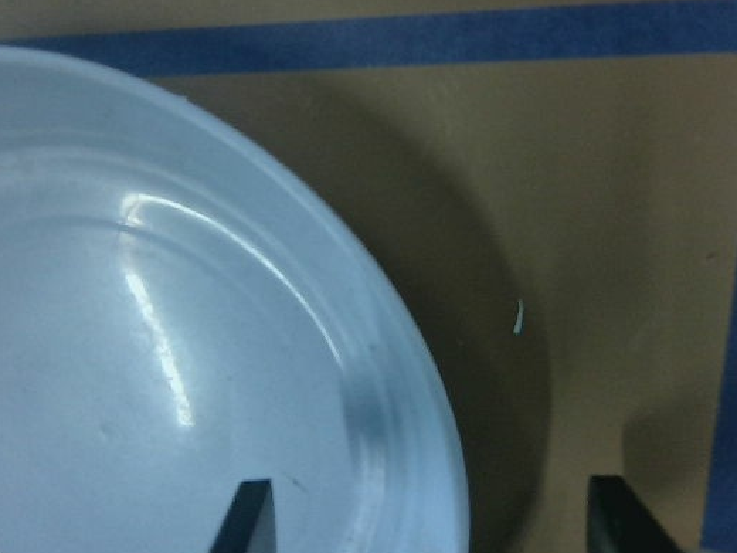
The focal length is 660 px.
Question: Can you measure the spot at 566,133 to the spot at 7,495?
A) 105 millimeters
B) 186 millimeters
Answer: B) 186 millimeters

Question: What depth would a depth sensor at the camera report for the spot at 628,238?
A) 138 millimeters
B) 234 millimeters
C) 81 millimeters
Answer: A) 138 millimeters

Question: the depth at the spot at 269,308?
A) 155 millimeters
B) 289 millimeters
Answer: A) 155 millimeters

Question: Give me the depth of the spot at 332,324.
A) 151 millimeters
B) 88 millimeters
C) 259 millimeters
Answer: A) 151 millimeters

